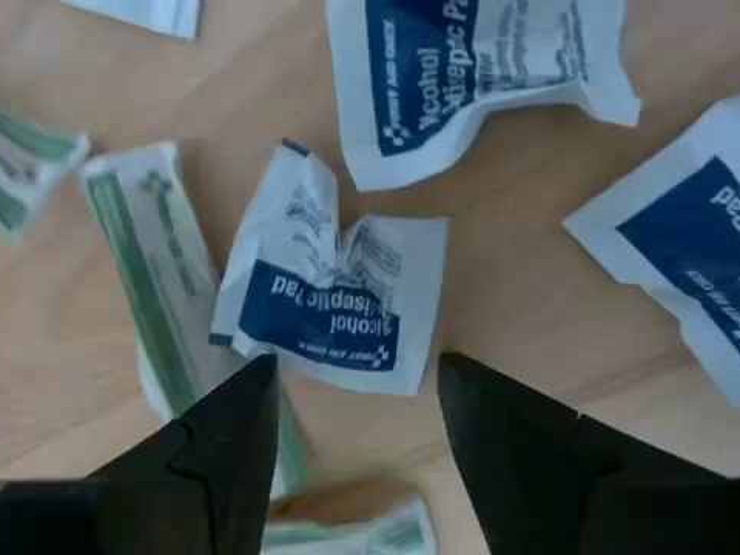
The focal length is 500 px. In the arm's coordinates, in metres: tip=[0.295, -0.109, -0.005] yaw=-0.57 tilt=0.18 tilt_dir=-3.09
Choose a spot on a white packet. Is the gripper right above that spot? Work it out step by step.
White packet: pixel (441, 60)
Where the gripper would land: (356, 369)
Error right in the picture ≈ 0.012 m
Error up in the picture ≈ 0.062 m
Picture right, in the arm's axes = (cos(yaw), sin(yaw)) = (cos(-0.57), sin(-0.57)) = (0.842, -0.540)
Picture up, in the arm's axes = (-sin(yaw), cos(yaw)) = (0.540, 0.842)
Move = error right * picture right + error up * picture up = 0.012 * (0.842, -0.540) + 0.062 * (0.540, 0.842) = (0.044, 0.046) m
Goal = tip + move = (0.295, -0.109) + (0.044, 0.046) = (0.339, -0.063) m
Length of the move = sqrt(0.044^2 + 0.046^2) = 0.064 m
Lined up (within 0.02 m)? 0.064 >= 0.02, so no
